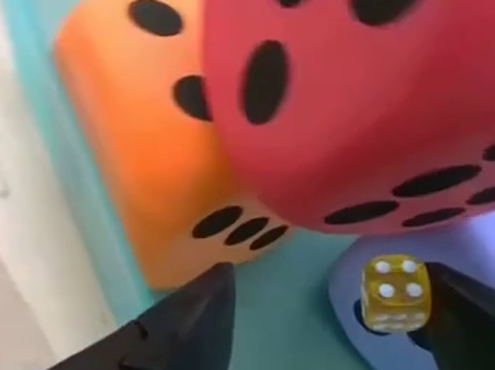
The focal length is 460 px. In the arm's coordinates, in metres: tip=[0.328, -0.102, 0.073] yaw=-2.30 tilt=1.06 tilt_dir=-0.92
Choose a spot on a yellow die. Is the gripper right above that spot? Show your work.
Yellow die: at (394, 273)
Where the gripper would land: (331, 282)
Gap right in the picture ≈ 0.009 m
Gap up in the picture ≈ -0.004 m
Picture right, in the arm's axes = (cos(yaw), sin(yaw)) = (cos(-2.30), sin(-2.30)) = (-0.666, -0.746)
Picture up, in the arm's axes = (-sin(yaw), cos(yaw)) = (0.746, -0.666)
Move = gap right × picture right + gap up × picture up = 0.009 × (-0.666, -0.746) + (-0.004) × (0.746, -0.666) = (-0.009, -0.004) m
Goal = tip + move = (0.328, -0.102) + (-0.009, -0.004) = (0.319, -0.106) m
Distance to move = √((-0.009)² + (-0.004)²) = 0.010 m
Lined up (within 0.02 m)? 0.010 < 0.02, so yes
